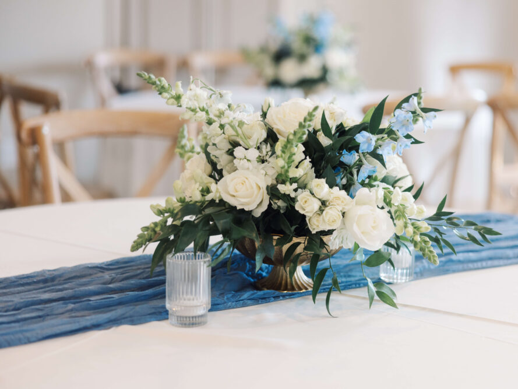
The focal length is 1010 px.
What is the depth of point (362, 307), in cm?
143.8
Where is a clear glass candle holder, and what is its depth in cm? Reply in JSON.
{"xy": [188, 288], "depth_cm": 133.8}
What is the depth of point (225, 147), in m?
1.397
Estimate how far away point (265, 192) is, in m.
1.349
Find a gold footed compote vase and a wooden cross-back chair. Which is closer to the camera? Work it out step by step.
Gold footed compote vase: pixel (279, 268), depth ≈ 148.4 cm
Wooden cross-back chair: pixel (89, 129), depth ≈ 222.9 cm
Depths: 148.4 < 222.9
Closer: gold footed compote vase
